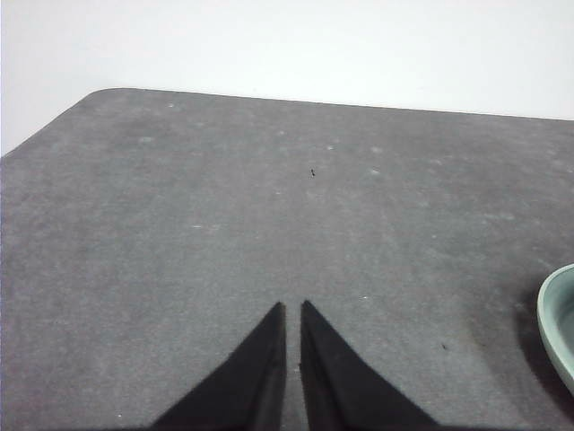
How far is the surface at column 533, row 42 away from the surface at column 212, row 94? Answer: 0.534 m
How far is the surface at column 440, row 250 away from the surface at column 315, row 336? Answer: 0.297 m
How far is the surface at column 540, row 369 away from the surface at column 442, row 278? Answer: 0.092 m
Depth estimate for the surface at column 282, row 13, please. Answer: 0.631 m
